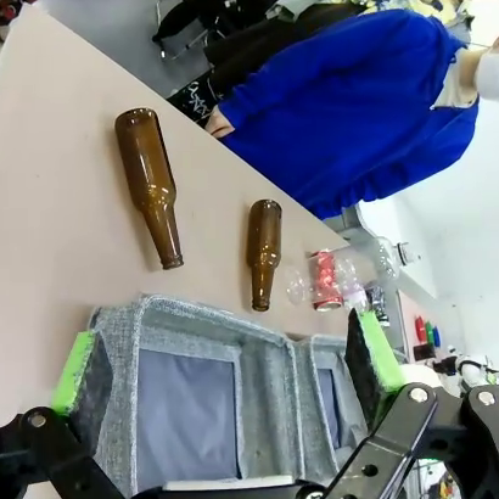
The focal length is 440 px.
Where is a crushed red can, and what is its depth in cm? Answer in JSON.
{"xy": [326, 297], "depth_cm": 84.2}
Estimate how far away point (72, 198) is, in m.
0.45
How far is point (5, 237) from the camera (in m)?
0.37
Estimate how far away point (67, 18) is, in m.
1.81
